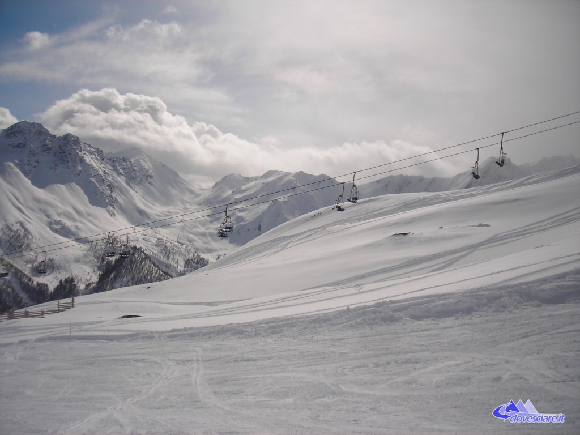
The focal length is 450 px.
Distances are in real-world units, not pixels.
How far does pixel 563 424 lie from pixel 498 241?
83.2 ft

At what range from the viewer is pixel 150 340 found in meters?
18.5

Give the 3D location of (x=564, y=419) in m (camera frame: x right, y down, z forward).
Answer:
(5.48, 4.03, 8.92)

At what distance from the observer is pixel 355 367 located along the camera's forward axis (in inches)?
496

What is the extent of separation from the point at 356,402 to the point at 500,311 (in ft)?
22.2

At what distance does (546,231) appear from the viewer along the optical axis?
3100 cm

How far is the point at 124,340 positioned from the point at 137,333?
66 centimetres

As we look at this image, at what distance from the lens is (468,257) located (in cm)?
2944

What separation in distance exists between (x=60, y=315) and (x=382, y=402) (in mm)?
26884

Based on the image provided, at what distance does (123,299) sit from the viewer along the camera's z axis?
117ft

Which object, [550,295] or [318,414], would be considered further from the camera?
[550,295]

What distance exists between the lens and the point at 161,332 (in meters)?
19.5

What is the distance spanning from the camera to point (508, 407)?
379 inches

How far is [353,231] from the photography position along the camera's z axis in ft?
167

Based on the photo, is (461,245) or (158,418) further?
(461,245)

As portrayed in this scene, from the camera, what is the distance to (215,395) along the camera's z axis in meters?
12.2

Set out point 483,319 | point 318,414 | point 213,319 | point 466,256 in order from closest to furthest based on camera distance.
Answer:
point 318,414, point 483,319, point 213,319, point 466,256

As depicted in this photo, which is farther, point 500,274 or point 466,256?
point 466,256

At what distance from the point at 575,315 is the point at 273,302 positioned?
625 inches

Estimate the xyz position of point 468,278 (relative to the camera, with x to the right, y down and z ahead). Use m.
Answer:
(7.53, 2.56, 18.86)

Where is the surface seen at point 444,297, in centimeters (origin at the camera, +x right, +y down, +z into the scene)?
(567, 291, 1639)

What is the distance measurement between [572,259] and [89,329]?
70.5 ft

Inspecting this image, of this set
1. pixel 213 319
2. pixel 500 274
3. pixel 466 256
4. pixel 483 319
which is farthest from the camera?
pixel 466 256
